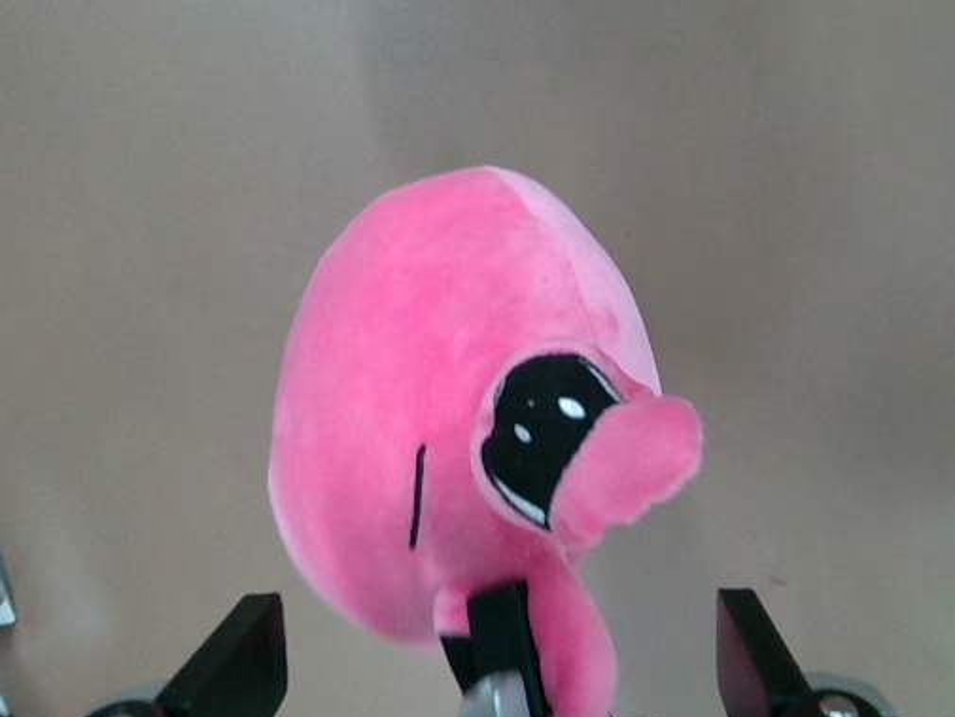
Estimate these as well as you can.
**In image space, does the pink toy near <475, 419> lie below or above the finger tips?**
above

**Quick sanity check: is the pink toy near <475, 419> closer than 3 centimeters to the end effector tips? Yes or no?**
no

